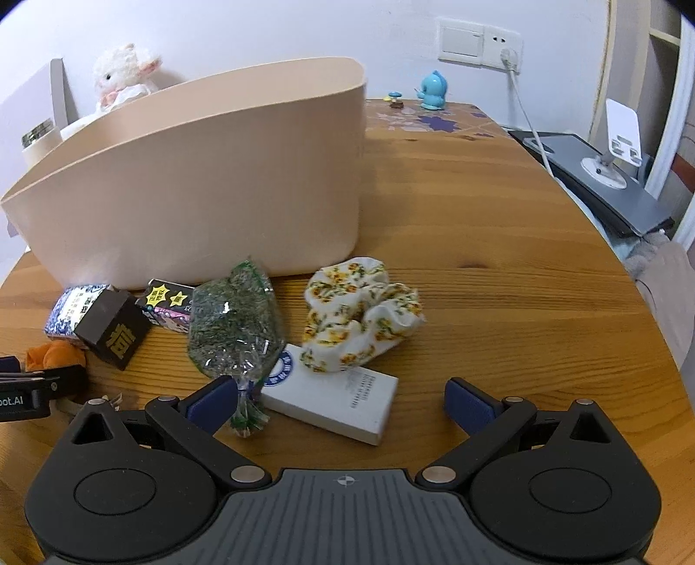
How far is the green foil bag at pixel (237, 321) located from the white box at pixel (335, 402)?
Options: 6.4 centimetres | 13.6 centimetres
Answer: 6.4 centimetres
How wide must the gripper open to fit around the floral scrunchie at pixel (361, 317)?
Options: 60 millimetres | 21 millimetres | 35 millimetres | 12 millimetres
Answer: 60 millimetres
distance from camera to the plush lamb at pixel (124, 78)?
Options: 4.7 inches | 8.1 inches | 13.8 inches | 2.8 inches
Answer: 13.8 inches
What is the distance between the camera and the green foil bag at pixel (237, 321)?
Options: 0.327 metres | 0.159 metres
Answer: 0.159 metres
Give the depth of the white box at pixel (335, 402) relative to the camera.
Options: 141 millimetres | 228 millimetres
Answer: 141 millimetres
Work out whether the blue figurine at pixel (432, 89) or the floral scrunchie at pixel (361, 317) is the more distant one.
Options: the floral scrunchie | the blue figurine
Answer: the blue figurine
